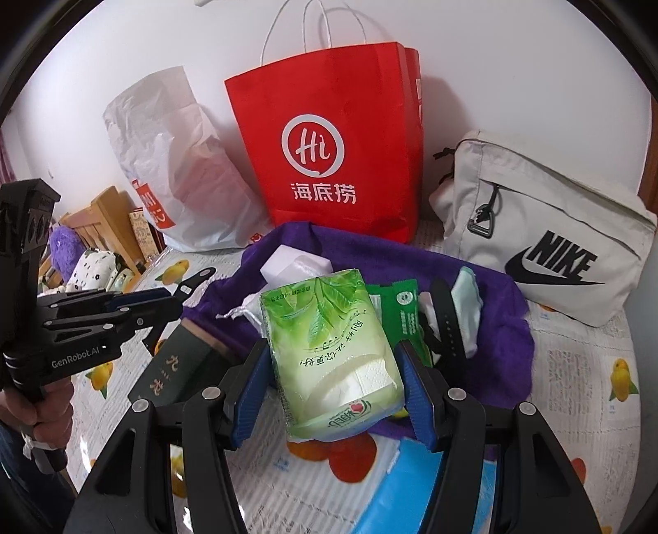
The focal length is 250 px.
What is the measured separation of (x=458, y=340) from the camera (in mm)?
208

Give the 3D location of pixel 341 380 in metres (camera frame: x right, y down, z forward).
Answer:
(0.003, 0.039, 0.094)

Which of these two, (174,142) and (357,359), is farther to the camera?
(174,142)

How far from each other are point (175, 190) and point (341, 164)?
0.773 ft

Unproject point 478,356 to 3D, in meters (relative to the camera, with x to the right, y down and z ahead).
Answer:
(0.147, 0.079, 0.221)

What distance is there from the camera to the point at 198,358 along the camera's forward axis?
20.8cm

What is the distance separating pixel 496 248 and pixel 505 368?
138mm

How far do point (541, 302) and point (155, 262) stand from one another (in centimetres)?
68.6

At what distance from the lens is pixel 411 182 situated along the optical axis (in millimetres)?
277

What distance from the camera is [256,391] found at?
90 mm

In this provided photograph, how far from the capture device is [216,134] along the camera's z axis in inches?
15.46

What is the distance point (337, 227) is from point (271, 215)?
0.123 m

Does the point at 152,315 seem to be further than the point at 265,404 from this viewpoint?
No

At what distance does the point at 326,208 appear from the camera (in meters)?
0.339

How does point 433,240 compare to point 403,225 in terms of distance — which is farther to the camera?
point 433,240

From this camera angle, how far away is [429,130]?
31.7 centimetres

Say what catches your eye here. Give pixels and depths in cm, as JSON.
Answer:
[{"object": "green tissue pack", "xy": [325, 328], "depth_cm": 11.1}, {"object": "towel", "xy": [501, 295], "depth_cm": 23.8}]

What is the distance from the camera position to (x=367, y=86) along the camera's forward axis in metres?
0.199
